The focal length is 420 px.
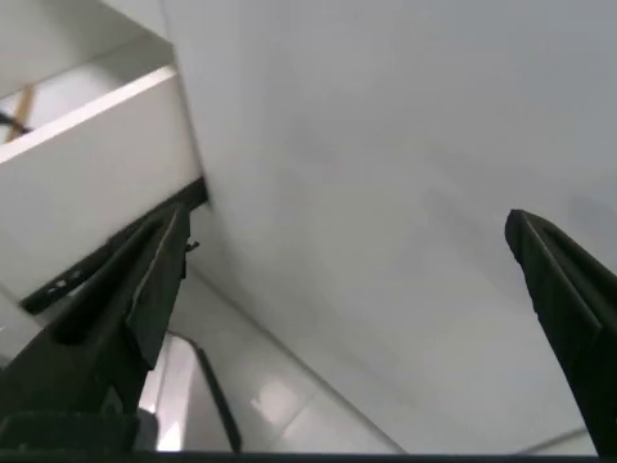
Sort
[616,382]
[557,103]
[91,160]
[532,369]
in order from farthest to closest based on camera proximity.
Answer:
[91,160]
[532,369]
[557,103]
[616,382]

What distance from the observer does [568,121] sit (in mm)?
163

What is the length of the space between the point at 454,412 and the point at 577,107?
0.997ft

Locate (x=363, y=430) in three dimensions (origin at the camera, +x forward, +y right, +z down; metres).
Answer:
(0.591, 0.077, 0.281)

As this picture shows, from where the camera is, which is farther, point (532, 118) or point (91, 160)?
point (91, 160)

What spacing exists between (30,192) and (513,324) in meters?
0.371

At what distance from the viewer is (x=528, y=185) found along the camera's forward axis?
7.55 inches

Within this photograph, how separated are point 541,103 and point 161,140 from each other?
341 mm

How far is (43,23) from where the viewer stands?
1.803 ft

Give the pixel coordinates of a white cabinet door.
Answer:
(450, 167)

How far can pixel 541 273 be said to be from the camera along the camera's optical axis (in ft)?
0.343

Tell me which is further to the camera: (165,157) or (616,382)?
(165,157)

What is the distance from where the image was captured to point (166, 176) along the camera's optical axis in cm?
44.1

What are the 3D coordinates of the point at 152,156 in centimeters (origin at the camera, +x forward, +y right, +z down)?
(41.1, -15.1, -7.3)

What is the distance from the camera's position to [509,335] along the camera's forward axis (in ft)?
0.861

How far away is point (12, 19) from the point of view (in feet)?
1.717

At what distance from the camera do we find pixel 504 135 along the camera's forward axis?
0.609 feet

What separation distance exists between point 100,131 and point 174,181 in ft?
0.344
